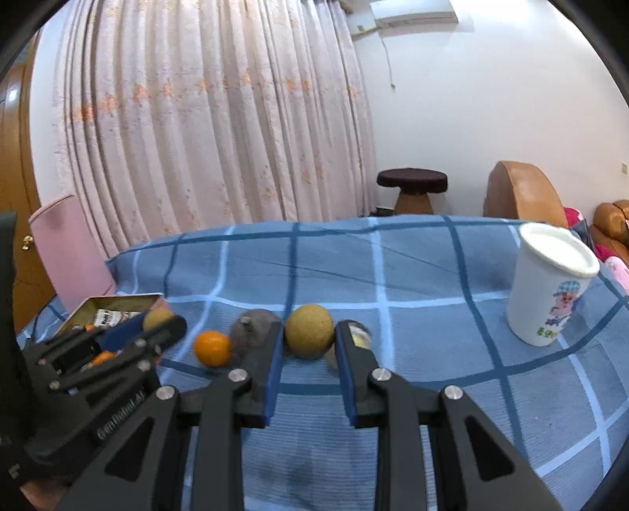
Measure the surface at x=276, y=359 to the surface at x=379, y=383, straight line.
About 1.6 in, straight-line.
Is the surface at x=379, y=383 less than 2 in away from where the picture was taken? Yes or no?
no
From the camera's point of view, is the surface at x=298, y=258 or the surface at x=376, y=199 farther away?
The surface at x=376, y=199 is farther.
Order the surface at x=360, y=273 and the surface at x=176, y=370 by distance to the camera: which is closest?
It looks like the surface at x=176, y=370 is nearer.
